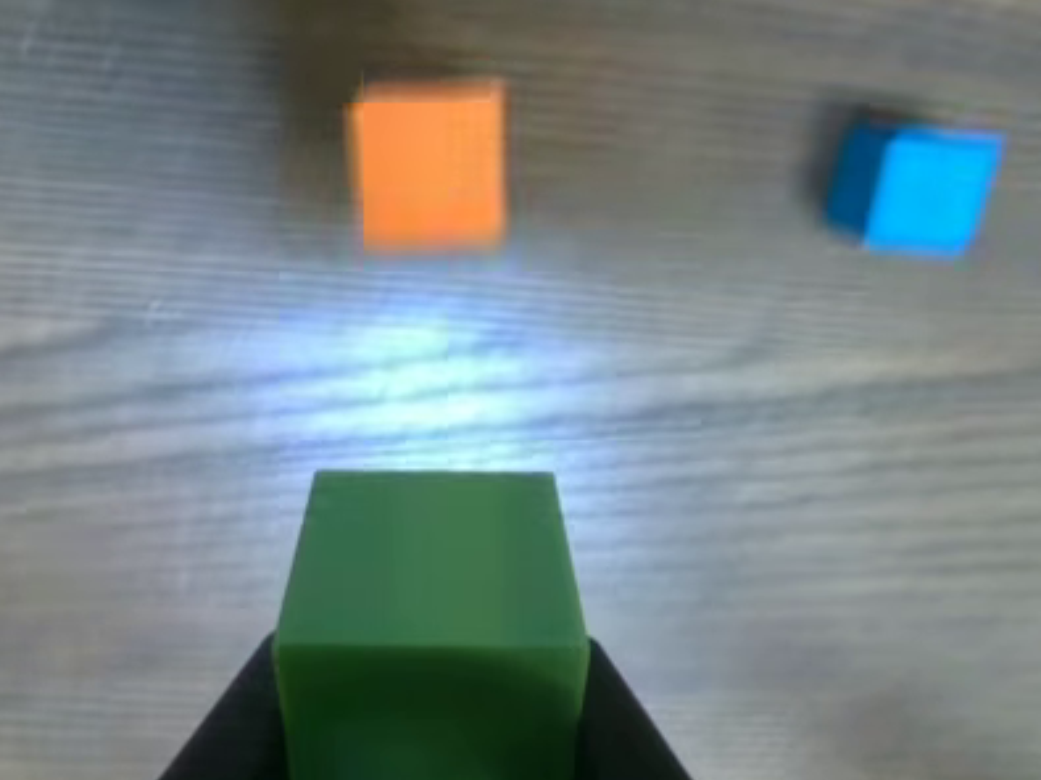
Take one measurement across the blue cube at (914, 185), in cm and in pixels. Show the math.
Real size: about 3.0 cm
Edges: (907, 255), (920, 127)
Apparent size = sqrt((920 - 907)^2 + (255 - 127)^2) = 129 px
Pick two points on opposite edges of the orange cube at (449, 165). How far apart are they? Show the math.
Real size: about 3.0 cm
Edges: (354, 168), (502, 164)
Apparent size = sqrt((502 - 354)^2 + (168 - 164)^2) = 148 px
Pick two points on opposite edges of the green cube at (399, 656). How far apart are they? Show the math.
Real size: about 2.7 cm
Edges: (275, 656), (586, 656)
Apparent size = 586 - 275 = 311 px
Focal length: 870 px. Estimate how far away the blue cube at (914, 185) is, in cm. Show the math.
Distance = focal length * real size / apparent size = 870 * 3.0 / 129 = 20.2 cm
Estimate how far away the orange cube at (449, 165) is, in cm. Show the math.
Distance = focal length * real size / apparent size = 870 * 3.0 / 148 = 17.6 cm
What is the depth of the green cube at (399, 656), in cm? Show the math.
Distance = focal length * real size / apparent size = 870 * 2.7 / 311 = 7.6 cm
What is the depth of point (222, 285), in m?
0.237
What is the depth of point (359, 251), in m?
0.234
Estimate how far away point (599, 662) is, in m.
0.091
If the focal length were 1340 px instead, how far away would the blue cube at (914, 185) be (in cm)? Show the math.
Distance = focal length * real size / apparent size = 1340 * 3.0 / 129 = 31.2 cm
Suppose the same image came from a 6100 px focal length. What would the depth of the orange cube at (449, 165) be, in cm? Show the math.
Distance = focal length * real size / apparent size = 6100 * 3.0 / 148 = 123.6 cm
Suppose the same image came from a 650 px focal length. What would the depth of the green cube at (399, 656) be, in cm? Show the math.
Distance = focal length * real size / apparent size = 650 * 2.7 / 311 = 5.6 cm
